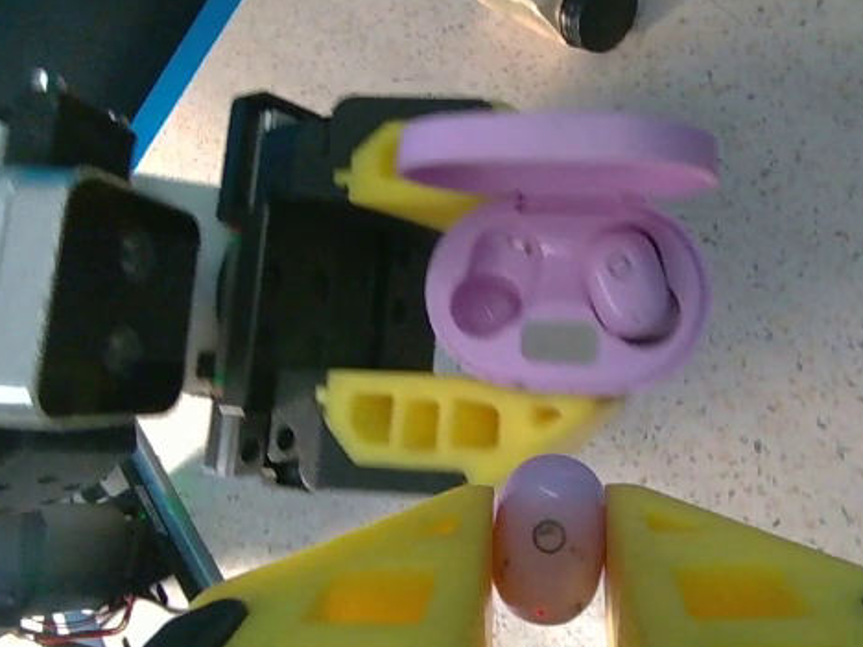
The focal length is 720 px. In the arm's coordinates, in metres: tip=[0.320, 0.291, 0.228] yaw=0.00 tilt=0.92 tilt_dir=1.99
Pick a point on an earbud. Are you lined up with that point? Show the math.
Earbud: pixel (546, 537)
Spot straight below the gripper: (550, 522)
Gap right in the image ≈ 0.002 m
Gap up in the image ≈ -0.001 m
Image right, in the arm's axes = (cos(yaw), sin(yaw)) = (cos(0.00), sin(0.00)) = (1.000, 0.000)
Image up, in the arm's axes = (-sin(yaw), cos(yaw)) = (0.000, 1.000)
Move = gap right × image right + gap up × image up = 0.002 × (1.000, 0.000) + (-0.001) × (0.000, 1.000) = (0.002, -0.001) m
New position = tip + move = (0.320, 0.291) + (0.002, -0.001) = (0.322, 0.290) m
Distance to move = √(0.002² + (-0.001)²) = 0.002 m
Lined up (within 0.02 m)? 0.002 < 0.02, so yes
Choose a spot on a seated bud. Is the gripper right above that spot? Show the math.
Seated bud: pixel (626, 288)
Spot straight below the gripper: (550, 522)
Gap right in the image ≈ -0.003 m
Gap up in the image ≈ 0.043 m
Image right, in the arm's axes = (cos(yaw), sin(yaw)) = (cos(0.00), sin(0.00)) = (1.000, 0.000)
Image up, in the arm's axes = (-sin(yaw), cos(yaw)) = (0.000, 1.000)
Move = gap right × image right + gap up × image up = -0.003 × (1.000, 0.000) + 0.043 × (0.000, 1.000) = (-0.003, 0.043) m
New position = tip + move = (0.320, 0.291) + (-0.003, 0.043) = (0.317, 0.334) m
Distance to move = √((-0.003)² + 0.043²) = 0.043 m
Lined up (within 0.02 m)? 0.043 ≥ 0.02, so no
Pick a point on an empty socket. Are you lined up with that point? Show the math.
Empty socket: pixel (485, 299)
Spot straight below the gripper: (550, 522)
Gap right in the image ≈ -0.035 m
Gap up in the image ≈ 0.045 m
Image right, in the arm's axes = (cos(yaw), sin(yaw)) = (cos(0.00), sin(0.00)) = (1.000, 0.000)
Image up, in the arm's axes = (-sin(yaw), cos(yaw)) = (0.000, 1.000)
Move = gap right × image right + gap up × image up = -0.035 × (1.000, 0.000) + 0.045 × (0.000, 1.000) = (-0.035, 0.045) m
New position = tip + move = (0.320, 0.291) + (-0.035, 0.045) = (0.285, 0.336) m
Distance to move = √((-0.035)² + 0.045²) = 0.057 m
Lined up (within 0.02 m)? 0.057 ≥ 0.02, so no
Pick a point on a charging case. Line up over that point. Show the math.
Charging case: pixel (565, 294)
Spot straight below the gripper: (550, 522)
Gap right in the image ≈ -0.016 m, ignoring height (the point only appears right of the landing spot because of the viewpoint)
Gap up in the image ≈ 0.044 m
Image right, in the arm's axes = (cos(yaw), sin(yaw)) = (cos(0.00), sin(0.00)) = (1.000, 0.000)
Image up, in the arm's axes = (-sin(yaw), cos(yaw)) = (0.000, 1.000)
Move = gap right × image right + gap up × image up = -0.016 × (1.000, 0.000) + 0.044 × (0.000, 1.000) = (-0.016, 0.044) m
New position = tip + move = (0.320, 0.291) + (-0.016, 0.044) = (0.304, 0.335) m
Distance to move = √((-0.016)² + 0.044²) = 0.047 m
Lined up before moving (within 0.02 m)? 0.047 ≥ 0.02, so no
